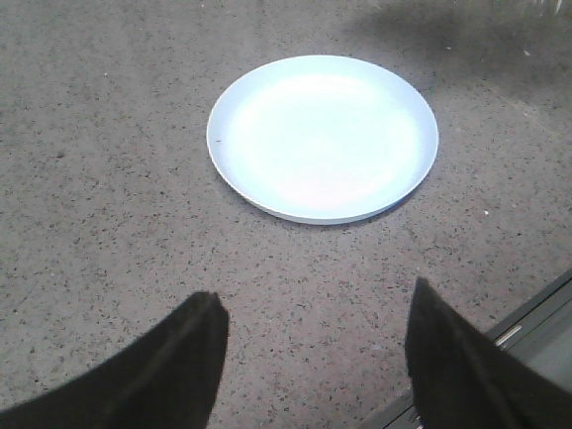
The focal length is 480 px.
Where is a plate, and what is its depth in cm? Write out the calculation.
Location: (322, 139)
Opposite edges: (207, 140), (437, 140)
Apparent span = 437 - 207 = 230 px
True span ~ 18.2 cm
Distance = focal length * true span / apparent span = 480 * 18.2 / 230 = 38.0 cm
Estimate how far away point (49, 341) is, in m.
0.30
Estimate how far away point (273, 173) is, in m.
0.38
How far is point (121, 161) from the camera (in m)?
0.39
